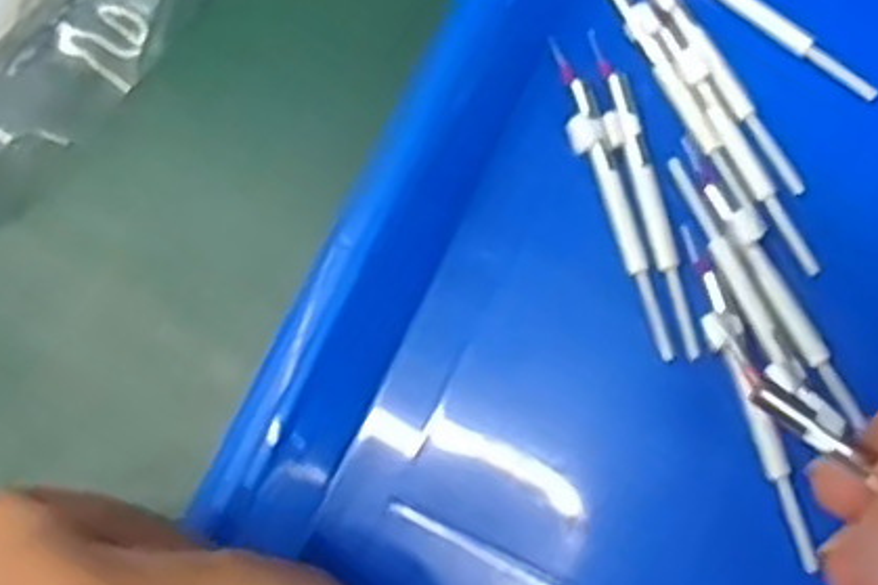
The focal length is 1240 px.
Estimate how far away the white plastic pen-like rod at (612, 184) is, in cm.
28.7
